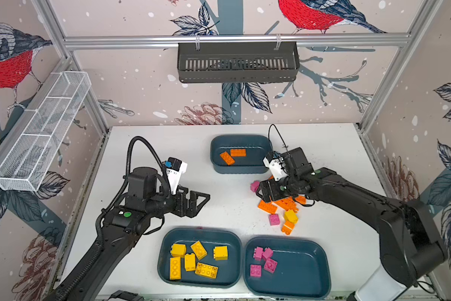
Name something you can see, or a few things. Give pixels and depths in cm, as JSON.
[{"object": "yellow flat lego brick", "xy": [197, 247], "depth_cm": 87.6}, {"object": "yellow small lego brick", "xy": [291, 216], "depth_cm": 93.8}, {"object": "yellow tall lego brick", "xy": [190, 259], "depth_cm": 83.5}, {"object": "yellow square lego brick", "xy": [220, 252], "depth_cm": 85.1}, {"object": "yellow long lego brick", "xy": [175, 262], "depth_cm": 85.1}, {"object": "black hanging wire basket", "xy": [212, 62], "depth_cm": 110.3}]
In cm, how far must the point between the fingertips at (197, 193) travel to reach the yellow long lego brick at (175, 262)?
24.4
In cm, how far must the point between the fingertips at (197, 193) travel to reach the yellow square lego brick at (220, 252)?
21.3
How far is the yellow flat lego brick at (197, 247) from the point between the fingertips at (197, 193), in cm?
20.4
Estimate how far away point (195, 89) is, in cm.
116.2
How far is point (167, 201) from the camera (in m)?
0.691
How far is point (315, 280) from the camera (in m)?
0.821
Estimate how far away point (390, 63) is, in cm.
105.1
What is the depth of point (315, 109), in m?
1.244
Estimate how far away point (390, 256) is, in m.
0.486
